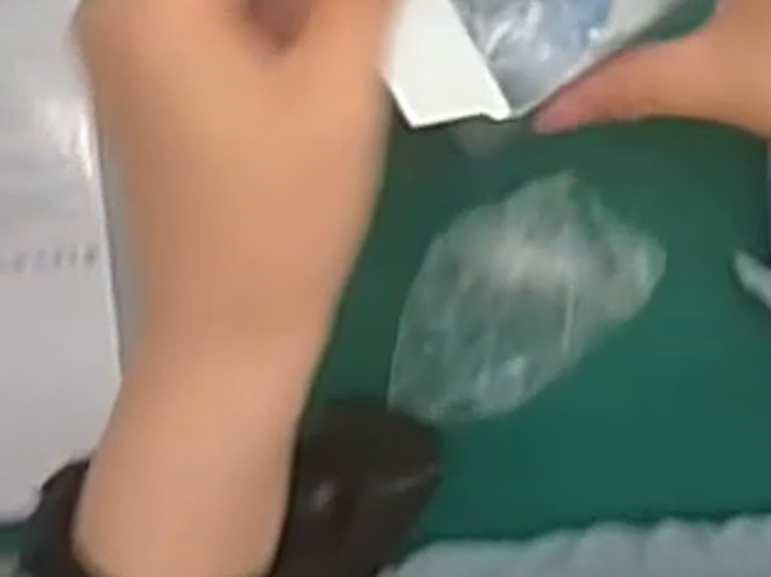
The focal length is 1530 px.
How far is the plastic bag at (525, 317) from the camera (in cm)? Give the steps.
Opposite edges: (389, 401), (616, 214)
True size ≈ 9.5 cm
Size in the image = sqrt((616 - 389)^2 + (401 - 214)^2) = 294 px
Depth = focal length * true size / size in the image = 1530 * 9.5 / 294 = 49.4 cm
